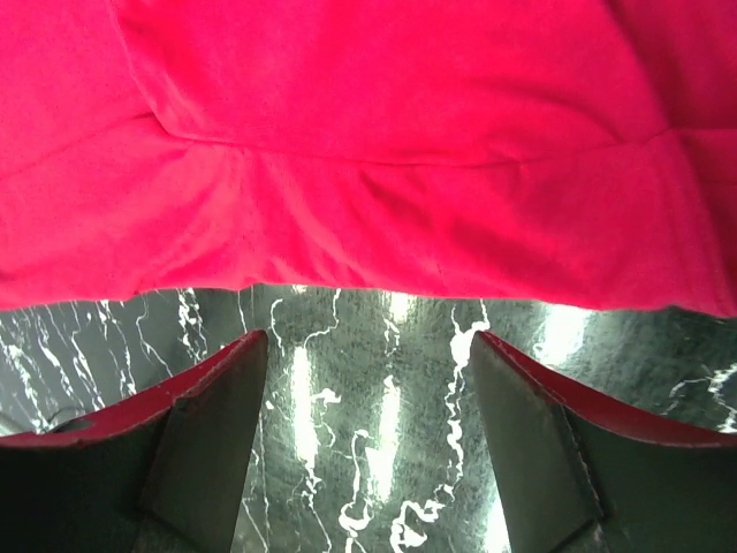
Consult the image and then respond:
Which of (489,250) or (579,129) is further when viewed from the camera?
(489,250)

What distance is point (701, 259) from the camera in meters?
0.138

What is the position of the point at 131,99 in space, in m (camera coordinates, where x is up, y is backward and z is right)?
(0.095, -0.233, -0.126)

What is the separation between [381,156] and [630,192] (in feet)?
0.296

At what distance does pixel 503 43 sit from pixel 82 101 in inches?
9.35

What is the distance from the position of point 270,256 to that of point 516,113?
130 millimetres

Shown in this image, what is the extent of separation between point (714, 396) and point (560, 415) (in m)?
0.125

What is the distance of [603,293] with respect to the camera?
0.159 m

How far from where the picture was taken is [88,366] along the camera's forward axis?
41.2 cm

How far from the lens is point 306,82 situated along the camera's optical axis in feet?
0.592

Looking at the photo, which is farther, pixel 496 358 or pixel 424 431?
pixel 424 431

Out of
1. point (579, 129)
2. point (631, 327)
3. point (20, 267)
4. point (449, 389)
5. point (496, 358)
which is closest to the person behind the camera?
point (496, 358)

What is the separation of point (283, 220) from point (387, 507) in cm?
19.4

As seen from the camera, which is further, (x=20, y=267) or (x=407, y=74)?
(x=20, y=267)

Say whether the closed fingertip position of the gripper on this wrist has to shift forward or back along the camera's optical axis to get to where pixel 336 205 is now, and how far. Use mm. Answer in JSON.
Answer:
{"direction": "forward", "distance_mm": 45}

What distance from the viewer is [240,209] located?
22.3cm

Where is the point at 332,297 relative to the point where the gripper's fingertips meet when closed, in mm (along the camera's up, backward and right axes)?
(11, -86, -19)

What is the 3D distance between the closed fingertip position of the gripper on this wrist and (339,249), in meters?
0.065

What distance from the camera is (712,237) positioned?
0.135 meters

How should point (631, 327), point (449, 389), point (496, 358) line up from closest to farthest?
point (496, 358)
point (631, 327)
point (449, 389)

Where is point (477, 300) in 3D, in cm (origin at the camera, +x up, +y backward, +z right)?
(-0.8, -19.5, 4.5)

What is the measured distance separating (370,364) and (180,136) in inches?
5.82

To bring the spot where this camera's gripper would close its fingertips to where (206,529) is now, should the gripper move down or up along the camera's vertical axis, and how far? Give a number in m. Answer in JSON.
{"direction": "down", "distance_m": 0.034}

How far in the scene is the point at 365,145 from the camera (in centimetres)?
18.1

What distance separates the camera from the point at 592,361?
0.594 ft

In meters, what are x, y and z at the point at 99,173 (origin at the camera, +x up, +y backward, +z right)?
(0.065, -0.269, -0.165)

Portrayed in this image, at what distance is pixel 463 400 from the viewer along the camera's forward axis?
0.723 ft
